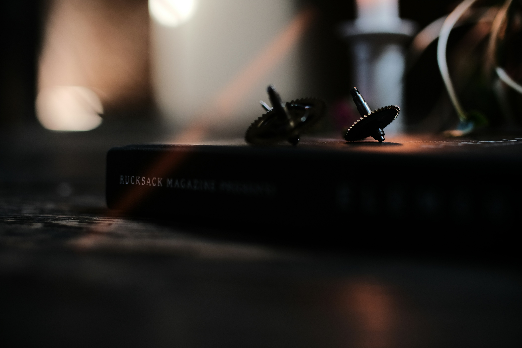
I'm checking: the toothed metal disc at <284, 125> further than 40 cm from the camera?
no
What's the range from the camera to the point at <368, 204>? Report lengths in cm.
Close to 12.8 cm.
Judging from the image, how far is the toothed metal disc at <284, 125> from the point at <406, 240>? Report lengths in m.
The distance is about 0.055 m.
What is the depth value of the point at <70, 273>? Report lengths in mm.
Maybe 116 mm.
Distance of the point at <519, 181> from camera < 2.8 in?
no
